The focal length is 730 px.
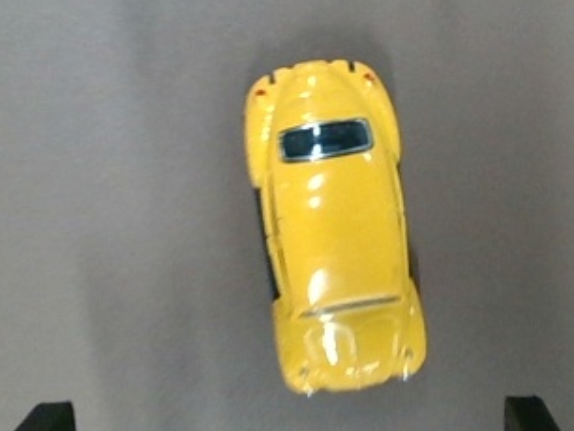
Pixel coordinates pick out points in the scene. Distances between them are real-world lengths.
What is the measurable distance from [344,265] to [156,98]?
0.080 m

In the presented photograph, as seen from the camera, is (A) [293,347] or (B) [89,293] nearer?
(A) [293,347]

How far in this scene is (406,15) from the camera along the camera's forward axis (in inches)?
8.90

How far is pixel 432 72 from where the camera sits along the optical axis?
23.1 centimetres

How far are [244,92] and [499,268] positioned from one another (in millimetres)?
106

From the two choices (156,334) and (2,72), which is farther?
(156,334)

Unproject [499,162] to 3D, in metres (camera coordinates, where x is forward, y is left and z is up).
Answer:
(0.240, -0.072, 0.018)

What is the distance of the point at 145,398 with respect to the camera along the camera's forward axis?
0.257 meters

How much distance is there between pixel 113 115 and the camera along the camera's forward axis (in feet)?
0.760

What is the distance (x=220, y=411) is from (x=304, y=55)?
125 millimetres

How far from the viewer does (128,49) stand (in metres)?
0.226

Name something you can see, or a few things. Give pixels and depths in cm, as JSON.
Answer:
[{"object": "car", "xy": [331, 250], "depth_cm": 20.9}]

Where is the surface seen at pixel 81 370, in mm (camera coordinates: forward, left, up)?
(254, 68, -51)

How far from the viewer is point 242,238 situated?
24.4cm

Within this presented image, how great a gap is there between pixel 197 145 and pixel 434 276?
9.2 cm

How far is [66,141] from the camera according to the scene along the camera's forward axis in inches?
9.19

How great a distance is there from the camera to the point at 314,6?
0.224 meters
